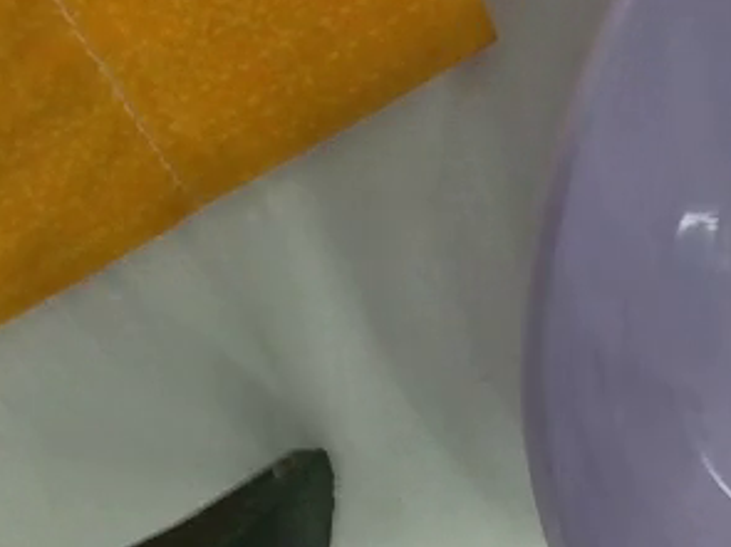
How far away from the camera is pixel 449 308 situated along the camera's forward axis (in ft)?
0.475

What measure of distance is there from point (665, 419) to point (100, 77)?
0.100 metres

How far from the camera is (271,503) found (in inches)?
4.62

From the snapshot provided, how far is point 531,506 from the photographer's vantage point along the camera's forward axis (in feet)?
0.523

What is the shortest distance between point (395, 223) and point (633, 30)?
0.141 feet

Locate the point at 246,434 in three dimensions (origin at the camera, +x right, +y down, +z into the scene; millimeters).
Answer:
(-17, 24, 148)

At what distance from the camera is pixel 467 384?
15.0 cm

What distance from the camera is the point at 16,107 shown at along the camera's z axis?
0.126m

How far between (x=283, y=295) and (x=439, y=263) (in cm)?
2.3

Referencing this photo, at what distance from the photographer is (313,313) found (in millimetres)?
142

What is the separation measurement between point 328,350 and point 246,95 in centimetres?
3.9

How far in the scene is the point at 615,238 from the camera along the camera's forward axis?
0.473ft

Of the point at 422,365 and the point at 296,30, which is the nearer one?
the point at 296,30

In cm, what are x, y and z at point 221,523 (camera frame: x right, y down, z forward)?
(-1.6, 2.8, 11.0)

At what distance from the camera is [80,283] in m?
0.136

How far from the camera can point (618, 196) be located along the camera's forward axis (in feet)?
0.466

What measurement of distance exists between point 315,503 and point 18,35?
70mm

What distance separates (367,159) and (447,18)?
0.071 feet

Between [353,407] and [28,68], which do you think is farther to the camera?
[353,407]

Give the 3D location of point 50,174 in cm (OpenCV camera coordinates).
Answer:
(-3.8, -1.2, 12.9)

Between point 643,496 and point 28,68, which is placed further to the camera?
point 643,496
